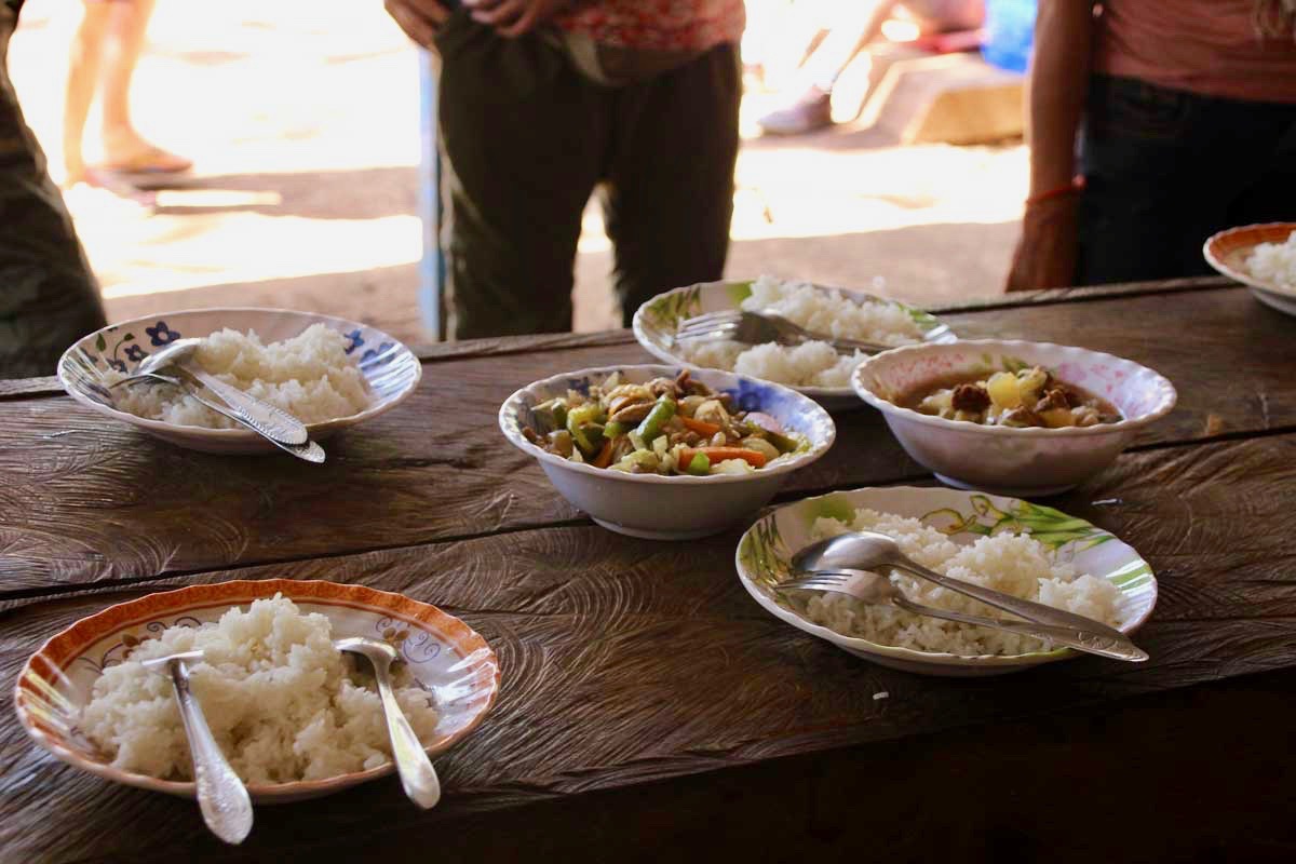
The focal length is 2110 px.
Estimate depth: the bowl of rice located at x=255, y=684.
0.954 metres.
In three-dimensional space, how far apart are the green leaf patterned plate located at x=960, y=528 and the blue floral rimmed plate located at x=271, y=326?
0.499 metres.
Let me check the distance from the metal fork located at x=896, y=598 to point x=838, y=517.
0.111 metres.
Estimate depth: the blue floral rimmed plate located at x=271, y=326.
1.411 metres.
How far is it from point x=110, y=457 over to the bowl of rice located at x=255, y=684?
0.366 metres.
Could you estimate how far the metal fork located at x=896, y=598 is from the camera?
1.071 metres.
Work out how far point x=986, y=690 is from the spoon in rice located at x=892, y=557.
0.085 metres.
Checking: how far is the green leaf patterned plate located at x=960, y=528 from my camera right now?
1.188 metres.
